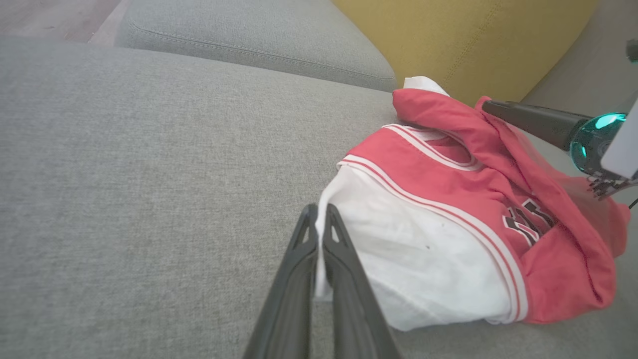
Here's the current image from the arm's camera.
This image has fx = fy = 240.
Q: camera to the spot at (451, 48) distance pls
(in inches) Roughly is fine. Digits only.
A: 19
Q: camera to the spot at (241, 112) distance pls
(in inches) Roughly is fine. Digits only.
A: 8
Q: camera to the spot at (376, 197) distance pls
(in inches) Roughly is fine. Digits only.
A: 6
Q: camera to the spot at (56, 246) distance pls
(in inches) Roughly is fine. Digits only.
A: 4
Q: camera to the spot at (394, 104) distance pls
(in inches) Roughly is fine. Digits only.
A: 10
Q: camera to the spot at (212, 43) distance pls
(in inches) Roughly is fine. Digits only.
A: 15
